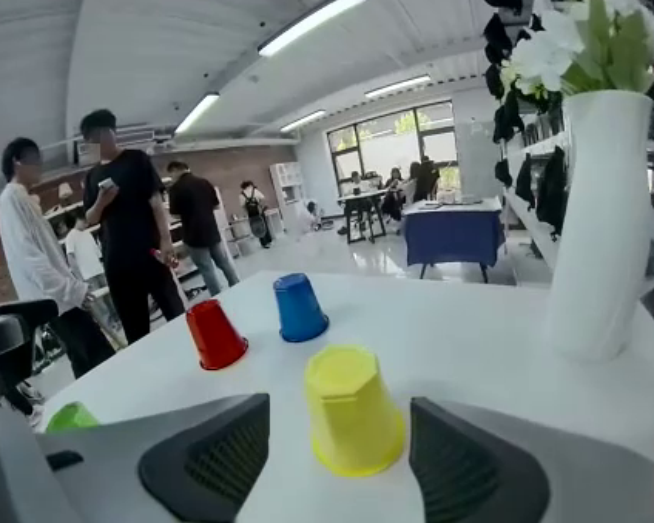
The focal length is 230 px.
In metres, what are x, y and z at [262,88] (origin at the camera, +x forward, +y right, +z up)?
(3.485, -1.102, 2.946)

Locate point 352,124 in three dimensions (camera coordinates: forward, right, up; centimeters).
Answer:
(528.2, 58.1, 334.7)

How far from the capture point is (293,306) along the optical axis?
290 millimetres

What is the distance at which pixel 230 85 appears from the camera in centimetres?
273.2

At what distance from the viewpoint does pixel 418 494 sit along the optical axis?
99mm

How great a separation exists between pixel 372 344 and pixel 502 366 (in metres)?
0.141

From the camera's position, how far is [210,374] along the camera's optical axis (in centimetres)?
26.4

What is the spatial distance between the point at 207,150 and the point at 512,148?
5.384 metres

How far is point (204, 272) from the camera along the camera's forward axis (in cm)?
226.5

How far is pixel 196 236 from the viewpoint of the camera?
84.28 inches

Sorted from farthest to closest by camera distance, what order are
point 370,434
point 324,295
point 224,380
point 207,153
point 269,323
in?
point 207,153
point 324,295
point 269,323
point 224,380
point 370,434

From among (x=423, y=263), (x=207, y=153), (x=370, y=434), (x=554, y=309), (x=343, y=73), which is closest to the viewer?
(x=370, y=434)

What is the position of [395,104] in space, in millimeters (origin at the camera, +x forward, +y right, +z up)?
(4699, 1498, 3606)

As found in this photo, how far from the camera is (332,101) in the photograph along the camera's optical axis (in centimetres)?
433.9

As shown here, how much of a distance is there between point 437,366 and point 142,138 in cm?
501.7

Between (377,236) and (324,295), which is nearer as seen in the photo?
(324,295)

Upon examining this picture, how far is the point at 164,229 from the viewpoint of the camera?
1286 mm

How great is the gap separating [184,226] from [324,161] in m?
4.482

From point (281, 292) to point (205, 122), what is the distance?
536.2 centimetres

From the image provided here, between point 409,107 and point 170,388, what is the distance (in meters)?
6.011

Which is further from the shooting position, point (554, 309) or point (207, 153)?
point (207, 153)

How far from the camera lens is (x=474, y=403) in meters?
0.151

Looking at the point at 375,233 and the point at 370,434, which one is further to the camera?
the point at 375,233
